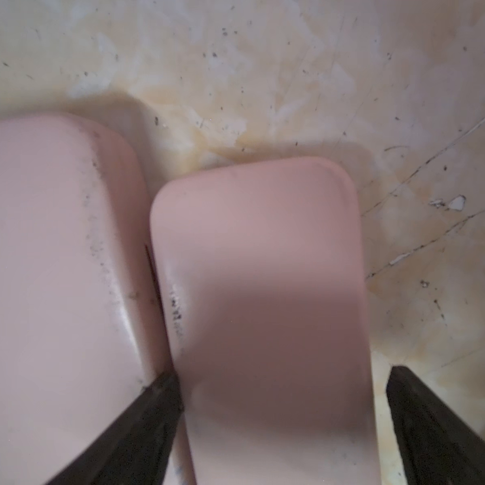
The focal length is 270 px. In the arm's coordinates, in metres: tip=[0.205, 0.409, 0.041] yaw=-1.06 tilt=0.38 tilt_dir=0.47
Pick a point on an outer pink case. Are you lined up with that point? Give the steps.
Outer pink case: at (22, 201)
Going straight down, the gripper lands at: (280, 354)
Gap right in the image ≈ -0.083 m
Gap up in the image ≈ 0.061 m
Image right, in the arm's axes = (cos(yaw), sin(yaw)) = (cos(-1.06), sin(-1.06)) = (0.489, -0.872)
Image up, in the arm's axes = (-sin(yaw), cos(yaw)) = (0.872, 0.489)
Move = gap right × image right + gap up × image up = -0.083 × (0.489, -0.872) + 0.061 × (0.872, 0.489) = (0.013, 0.102) m
Target = tip + move = (0.205, 0.409) + (0.013, 0.102) = (0.218, 0.511) m
Length of the move = √(0.013² + 0.102²) = 0.103 m
Lined up (within 0.02 m)? 0.103 ≥ 0.02, so no
